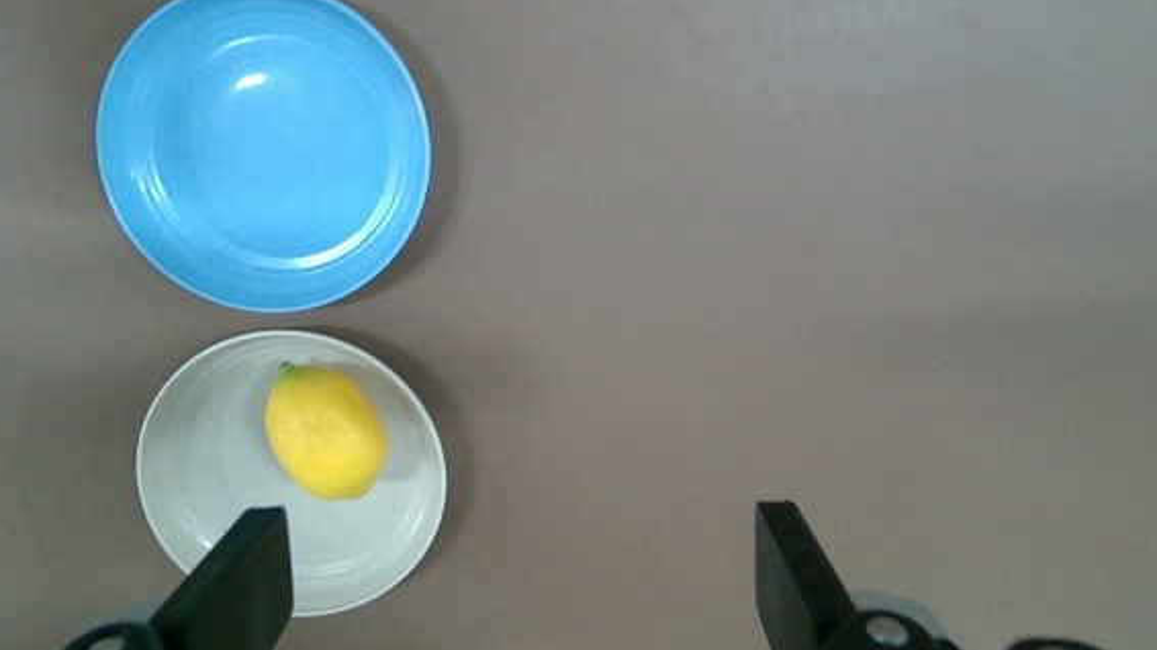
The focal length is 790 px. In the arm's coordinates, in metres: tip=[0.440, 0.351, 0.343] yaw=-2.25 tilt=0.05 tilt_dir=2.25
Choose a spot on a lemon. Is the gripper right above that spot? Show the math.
Lemon: pixel (328, 432)
Spot straight below the gripper: (560, 232)
Gap right in the image: about -0.136 m
Gap up in the image: about -0.106 m
Image right, in the arm's axes = (cos(yaw), sin(yaw)) = (cos(-2.25), sin(-2.25)) = (-0.628, -0.778)
Image up, in the arm's axes = (-sin(yaw), cos(yaw)) = (0.778, -0.628)
Move = gap right * image right + gap up * image up = -0.136 * (-0.628, -0.778) + (-0.106) * (0.778, -0.628) = (0.003, 0.172) m
Goal = tip + move = (0.440, 0.351) + (0.003, 0.172) = (0.443, 0.523) m
Distance to move = sqrt(0.003^2 + 0.172^2) = 0.172 m
Lined up (within 0.02 m)? 0.172 >= 0.02, so no
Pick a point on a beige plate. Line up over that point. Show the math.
Beige plate: pixel (205, 479)
Spot straight below the gripper: (560, 232)
Gap right in the image: about -0.239 m
Gap up in the image: about -0.163 m
Image right, in the arm's axes = (cos(yaw), sin(yaw)) = (cos(-2.25), sin(-2.25)) = (-0.628, -0.778)
Image up, in the arm's axes = (-sin(yaw), cos(yaw)) = (0.778, -0.628)
Move = gap right * image right + gap up * image up = -0.239 * (-0.628, -0.778) + (-0.163) * (0.778, -0.628) = (0.023, 0.288) m
Goal = tip + move = (0.440, 0.351) + (0.023, 0.288) = (0.463, 0.639) m
Distance to move = sqrt(0.023^2 + 0.288^2) = 0.289 m
Lined up before moving (within 0.02 m)? 0.289 >= 0.02, so no
